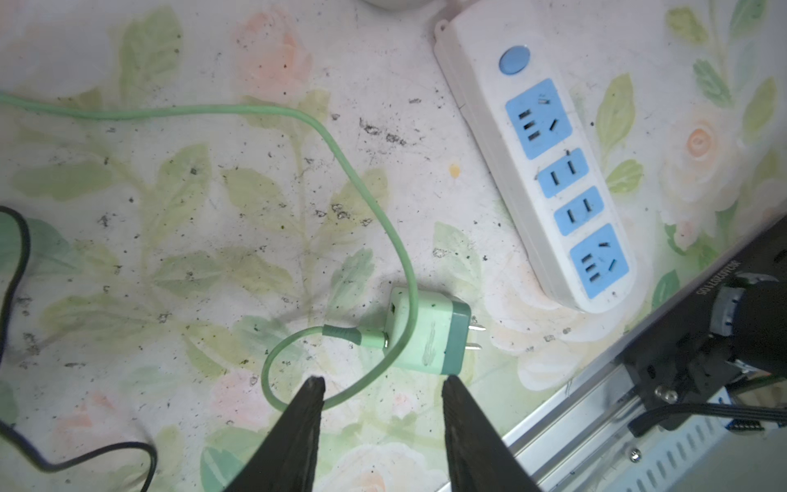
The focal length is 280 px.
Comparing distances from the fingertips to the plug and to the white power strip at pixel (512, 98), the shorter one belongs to the plug.
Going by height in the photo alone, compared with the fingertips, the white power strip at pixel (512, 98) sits higher.
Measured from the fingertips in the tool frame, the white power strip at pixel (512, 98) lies 7.6 cm right, 8.3 cm up and 11.1 cm forward.
